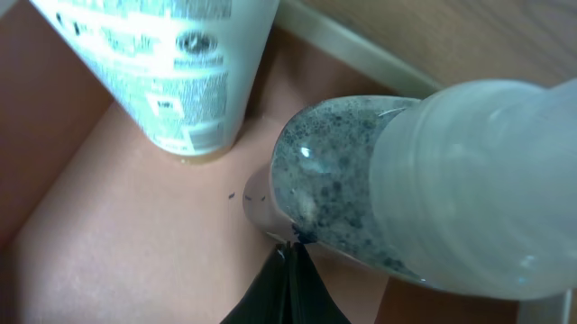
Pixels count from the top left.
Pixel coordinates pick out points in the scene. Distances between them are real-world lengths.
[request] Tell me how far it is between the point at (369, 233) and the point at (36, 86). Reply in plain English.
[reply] Approximately 12.8 cm.
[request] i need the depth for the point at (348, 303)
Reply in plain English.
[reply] Looks like 16.3 cm.
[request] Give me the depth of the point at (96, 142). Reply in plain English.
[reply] Somewhere near 15.4 cm.
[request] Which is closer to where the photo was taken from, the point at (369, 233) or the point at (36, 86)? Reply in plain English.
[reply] The point at (369, 233), by the look of it.
